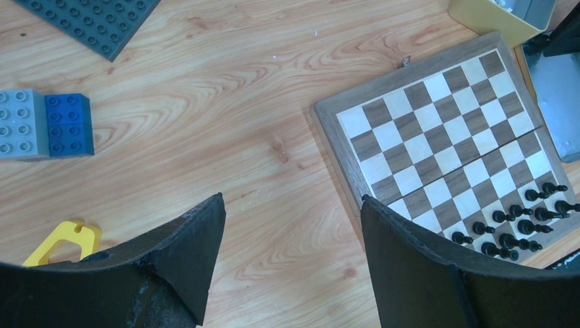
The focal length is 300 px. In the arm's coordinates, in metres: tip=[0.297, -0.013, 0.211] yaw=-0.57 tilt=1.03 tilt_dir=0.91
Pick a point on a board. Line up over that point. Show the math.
Board: at (436, 139)
Where the gripper would land: (268, 203)
Offset right in the picture: about 0.205 m
Offset up in the picture: about 0.080 m
Picture right, in the arm's axes = (cos(yaw), sin(yaw)) = (cos(-0.57), sin(-0.57)) = (0.842, -0.540)
Picture up, in the arm's axes = (-sin(yaw), cos(yaw)) = (0.540, 0.842)
Move = offset right * picture right + offset up * picture up = 0.205 * (0.842, -0.540) + 0.080 * (0.540, 0.842) = (0.216, -0.043) m
Target = tip + move = (0.297, -0.013) + (0.216, -0.043) = (0.513, -0.056) m
Length of the move = sqrt(0.216^2 + (-0.043)^2) = 0.220 m
Lined up to begin with (within 0.02 m)? 0.220 >= 0.02, so no
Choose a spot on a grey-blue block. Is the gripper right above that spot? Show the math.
Grey-blue block: at (103, 22)
Where the gripper would land: (268, 203)
Offset right in the picture: about -0.188 m
Offset up in the picture: about 0.198 m
Picture right, in the arm's axes = (cos(yaw), sin(yaw)) = (cos(-0.57), sin(-0.57)) = (0.842, -0.540)
Picture up, in the arm's axes = (-sin(yaw), cos(yaw)) = (0.540, 0.842)
Move = offset right * picture right + offset up * picture up = -0.188 * (0.842, -0.540) + 0.198 * (0.540, 0.842) = (-0.051, 0.268) m
Target = tip + move = (0.297, -0.013) + (-0.051, 0.268) = (0.246, 0.255) m
Length of the move = sqrt((-0.051)^2 + 0.268^2) = 0.273 m
Lined up (within 0.02 m)? 0.273 >= 0.02, so no
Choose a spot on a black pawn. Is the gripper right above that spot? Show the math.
Black pawn: at (480, 228)
Where the gripper would land: (268, 203)
Offset right in the picture: about 0.260 m
Offset up in the picture: about -0.029 m
Picture right, in the arm's axes = (cos(yaw), sin(yaw)) = (cos(-0.57), sin(-0.57)) = (0.842, -0.540)
Picture up, in the arm's axes = (-sin(yaw), cos(yaw)) = (0.540, 0.842)
Move = offset right * picture right + offset up * picture up = 0.260 * (0.842, -0.540) + (-0.029) * (0.540, 0.842) = (0.203, -0.165) m
Target = tip + move = (0.297, -0.013) + (0.203, -0.165) = (0.500, -0.178) m
Length of the move = sqrt(0.203^2 + (-0.165)^2) = 0.262 m
Lined up (within 0.02 m)? 0.262 >= 0.02, so no
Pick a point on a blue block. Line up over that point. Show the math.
Blue block: at (67, 106)
Where the gripper would land: (268, 203)
Offset right in the picture: about -0.210 m
Offset up in the picture: about 0.097 m
Picture right, in the arm's axes = (cos(yaw), sin(yaw)) = (cos(-0.57), sin(-0.57)) = (0.842, -0.540)
Picture up, in the arm's axes = (-sin(yaw), cos(yaw)) = (0.540, 0.842)
Move = offset right * picture right + offset up * picture up = -0.210 * (0.842, -0.540) + 0.097 * (0.540, 0.842) = (-0.124, 0.195) m
Target = tip + move = (0.297, -0.013) + (-0.124, 0.195) = (0.173, 0.182) m
Length of the move = sqrt((-0.124)^2 + 0.195^2) = 0.231 m
Lined up to begin with (within 0.02 m)? 0.231 >= 0.02, so no
